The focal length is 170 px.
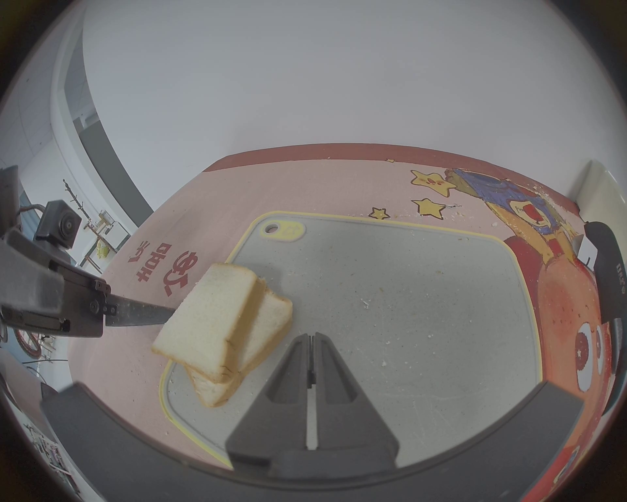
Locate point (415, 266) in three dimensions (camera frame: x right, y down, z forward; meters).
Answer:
(0.076, 0.011, 0.114)

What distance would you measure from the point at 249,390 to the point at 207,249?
0.462ft

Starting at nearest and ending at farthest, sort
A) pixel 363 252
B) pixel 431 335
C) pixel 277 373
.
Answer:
pixel 277 373
pixel 431 335
pixel 363 252

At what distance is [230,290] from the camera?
0.09 meters

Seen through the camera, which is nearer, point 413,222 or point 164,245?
point 413,222

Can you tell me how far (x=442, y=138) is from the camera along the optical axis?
24.4cm

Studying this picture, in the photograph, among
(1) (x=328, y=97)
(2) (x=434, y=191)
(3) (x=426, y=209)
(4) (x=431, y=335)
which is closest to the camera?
(4) (x=431, y=335)

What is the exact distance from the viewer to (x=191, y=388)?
2.98 inches

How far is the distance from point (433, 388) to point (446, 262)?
89 mm

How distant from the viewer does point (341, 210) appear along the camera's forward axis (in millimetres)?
171

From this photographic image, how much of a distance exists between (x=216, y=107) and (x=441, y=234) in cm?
54.3

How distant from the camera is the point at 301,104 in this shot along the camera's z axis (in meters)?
0.28

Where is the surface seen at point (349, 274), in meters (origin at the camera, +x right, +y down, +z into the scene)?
(0.026, 0.016, 0.119)

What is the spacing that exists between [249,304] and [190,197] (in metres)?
0.30

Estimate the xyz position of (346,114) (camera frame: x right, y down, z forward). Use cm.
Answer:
(6.6, -27.2, 27.8)

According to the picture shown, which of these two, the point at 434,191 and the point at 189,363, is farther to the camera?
the point at 434,191

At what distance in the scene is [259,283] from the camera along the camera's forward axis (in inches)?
3.72

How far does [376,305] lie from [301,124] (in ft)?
1.26

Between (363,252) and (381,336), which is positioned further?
(363,252)

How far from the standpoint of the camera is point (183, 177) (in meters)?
0.53

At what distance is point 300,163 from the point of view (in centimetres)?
27.3

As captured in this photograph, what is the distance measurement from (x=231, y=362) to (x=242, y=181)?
27.4 cm

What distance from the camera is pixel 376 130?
28.4cm
